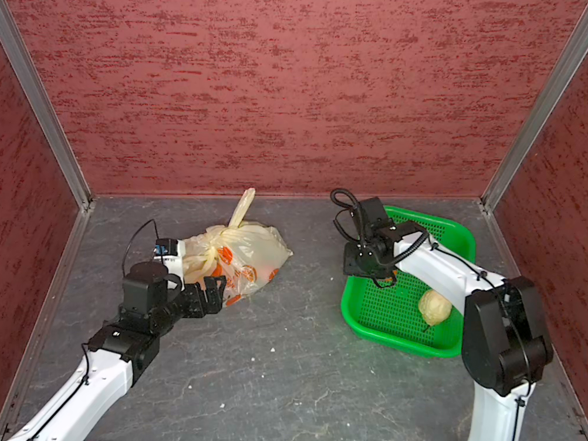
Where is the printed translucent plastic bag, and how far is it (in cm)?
(247, 255), 97.9 cm
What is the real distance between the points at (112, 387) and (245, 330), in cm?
45.0
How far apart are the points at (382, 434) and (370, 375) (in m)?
0.120
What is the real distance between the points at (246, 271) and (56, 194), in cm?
57.3
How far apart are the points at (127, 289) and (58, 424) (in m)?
0.202
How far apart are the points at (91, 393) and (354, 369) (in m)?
0.574
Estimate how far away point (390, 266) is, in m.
0.896
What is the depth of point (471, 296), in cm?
53.6
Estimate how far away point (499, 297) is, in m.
0.529
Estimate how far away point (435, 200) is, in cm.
126.2
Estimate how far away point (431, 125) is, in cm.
108.3
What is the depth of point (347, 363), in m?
0.924
